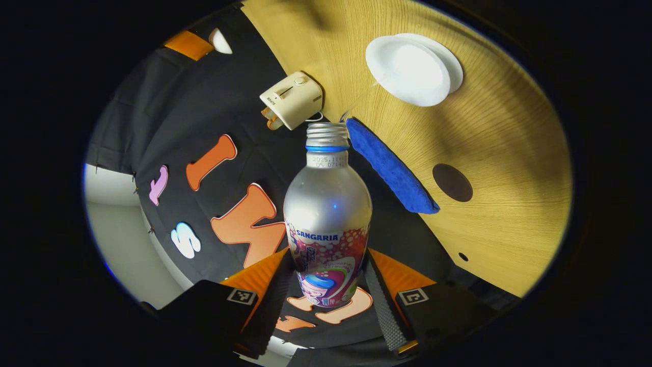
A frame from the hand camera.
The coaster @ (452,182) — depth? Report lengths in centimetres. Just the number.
26.5

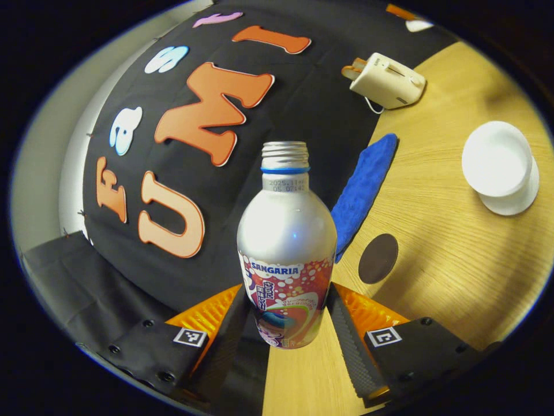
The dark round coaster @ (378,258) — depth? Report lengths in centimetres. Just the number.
27.9

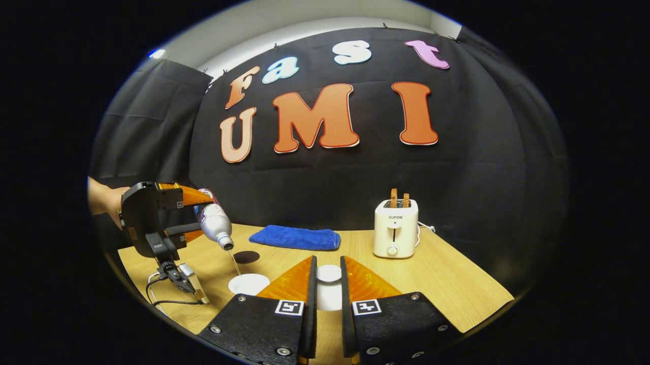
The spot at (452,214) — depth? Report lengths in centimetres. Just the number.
45.7

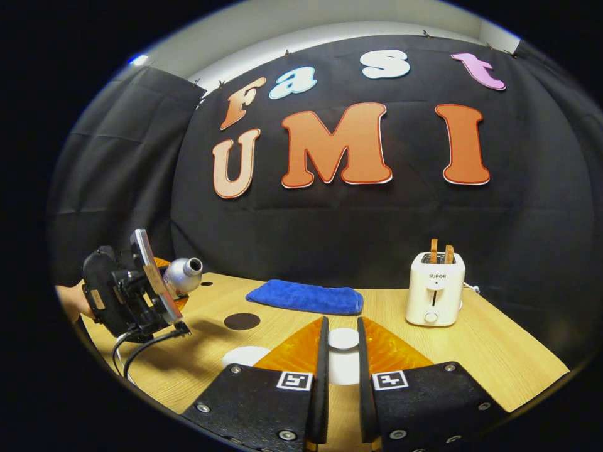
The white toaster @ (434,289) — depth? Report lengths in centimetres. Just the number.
27.6

